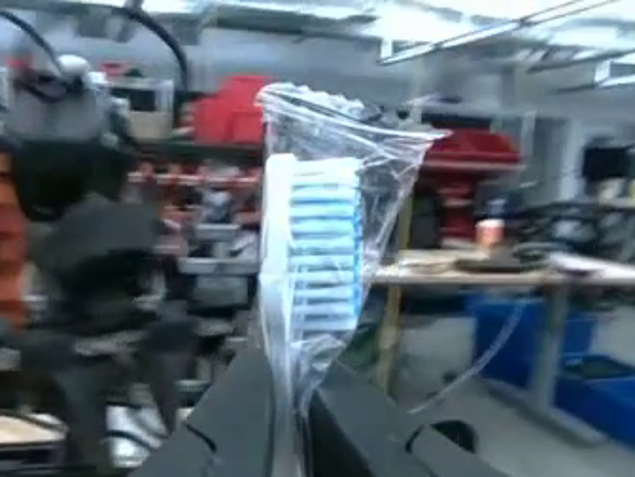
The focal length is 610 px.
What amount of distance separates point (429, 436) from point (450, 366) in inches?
143.60

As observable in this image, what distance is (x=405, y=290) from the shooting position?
2988mm

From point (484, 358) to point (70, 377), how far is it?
328.4 centimetres

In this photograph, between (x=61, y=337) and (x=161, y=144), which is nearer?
(x=61, y=337)

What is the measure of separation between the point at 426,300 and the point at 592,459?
0.956 meters

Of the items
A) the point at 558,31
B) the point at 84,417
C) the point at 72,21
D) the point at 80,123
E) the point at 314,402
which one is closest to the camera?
the point at 314,402

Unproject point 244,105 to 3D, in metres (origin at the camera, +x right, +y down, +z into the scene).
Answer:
(-0.268, -0.476, 2.202)

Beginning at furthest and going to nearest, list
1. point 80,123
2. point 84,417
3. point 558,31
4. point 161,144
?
point 558,31 → point 161,144 → point 80,123 → point 84,417

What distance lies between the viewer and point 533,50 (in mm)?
5286

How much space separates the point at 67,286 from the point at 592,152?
544.5 cm

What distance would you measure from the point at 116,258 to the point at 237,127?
6.256ft

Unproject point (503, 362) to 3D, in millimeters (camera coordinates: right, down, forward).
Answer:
(945, 648, 3332)

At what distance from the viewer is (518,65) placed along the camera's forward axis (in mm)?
5286

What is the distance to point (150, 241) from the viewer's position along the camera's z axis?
1.132 feet

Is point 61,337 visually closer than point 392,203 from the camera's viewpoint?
No

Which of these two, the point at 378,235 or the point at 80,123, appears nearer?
the point at 378,235

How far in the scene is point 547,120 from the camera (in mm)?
5365

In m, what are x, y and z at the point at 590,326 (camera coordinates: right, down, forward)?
(1.339, 0.445, 3.278)

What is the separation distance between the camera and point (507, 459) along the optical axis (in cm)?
262.5

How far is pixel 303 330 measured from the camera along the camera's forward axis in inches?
3.74

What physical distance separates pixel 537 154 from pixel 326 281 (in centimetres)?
560.2

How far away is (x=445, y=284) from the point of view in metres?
2.411

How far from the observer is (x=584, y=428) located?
2.952 metres
